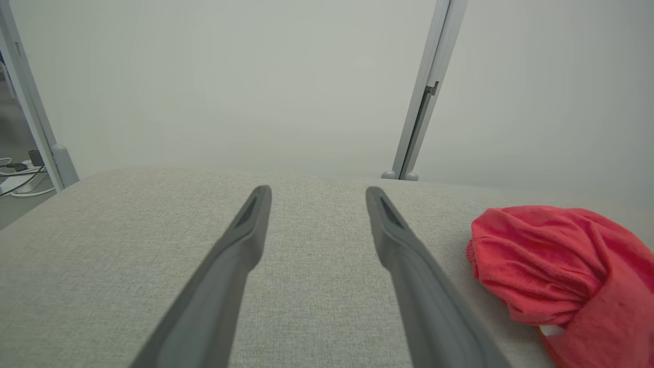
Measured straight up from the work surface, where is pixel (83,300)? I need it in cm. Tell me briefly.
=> It's 0.0 cm up.
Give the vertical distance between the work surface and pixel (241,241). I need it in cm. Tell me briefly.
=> It's 14.0 cm up.
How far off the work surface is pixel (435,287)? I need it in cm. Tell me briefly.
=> Its height is 14.5 cm.
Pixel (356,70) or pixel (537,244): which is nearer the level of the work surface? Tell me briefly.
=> Pixel (537,244) is lower.
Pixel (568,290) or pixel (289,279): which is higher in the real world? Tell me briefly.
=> Pixel (568,290) is higher.
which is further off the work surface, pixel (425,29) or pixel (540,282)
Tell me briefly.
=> Pixel (425,29) is higher.
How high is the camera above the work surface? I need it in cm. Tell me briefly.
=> The camera is at 19.5 cm.
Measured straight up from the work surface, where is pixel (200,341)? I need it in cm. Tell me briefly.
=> Its height is 13.8 cm.
